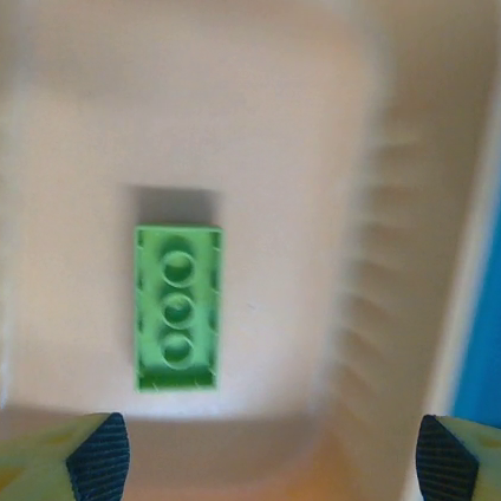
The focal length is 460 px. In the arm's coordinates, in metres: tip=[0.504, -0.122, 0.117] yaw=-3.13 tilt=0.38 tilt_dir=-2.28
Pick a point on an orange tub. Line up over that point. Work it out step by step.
Orange tub: pixel (408, 222)
Where the gripper would land: (214, 315)
Error right in the picture ~ 0.061 m
Error up in the picture ~ 0.037 m
Picture right, in the arm's axes = (cos(yaw), sin(yaw)) = (cos(-3.13), sin(-3.13)) = (-1.000, -0.012)
Picture up, in the arm's axes = (-sin(yaw), cos(yaw)) = (0.012, -1.000)
Move = error right * picture right + error up * picture up = 0.061 * (-1.000, -0.012) + 0.037 * (0.012, -1.000) = (-0.061, -0.038) m
Goal = tip + move = (0.504, -0.122) + (-0.061, -0.038) = (0.443, -0.160) m
Length of the move = sqrt((-0.061)**2 + (-0.038)**2) = 0.072 m
Lined up before moving (within 0.02 m)? 0.072 >= 0.02, so no
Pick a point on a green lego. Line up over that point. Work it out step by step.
Green lego: pixel (177, 308)
Where the gripper would land: (214, 315)
Error right in the picture ~ -0.014 m
Error up in the picture ~ 0.004 m
Picture right, in the arm's axes = (cos(yaw), sin(yaw)) = (cos(-3.13), sin(-3.13)) = (-1.000, -0.012)
Picture up, in the arm's axes = (-sin(yaw), cos(yaw)) = (0.012, -1.000)
Move = error right * picture right + error up * picture up = -0.014 * (-1.000, -0.012) + 0.004 * (0.012, -1.000) = (0.014, -0.004) m
Goal = tip + move = (0.504, -0.122) + (0.014, -0.004) = (0.518, -0.126) m
Length of the move = sqrt(0.014**2 + (-0.004)**2) = 0.015 m
Lined up before moving (within 0.02 m)? 0.015 < 0.02, so yes
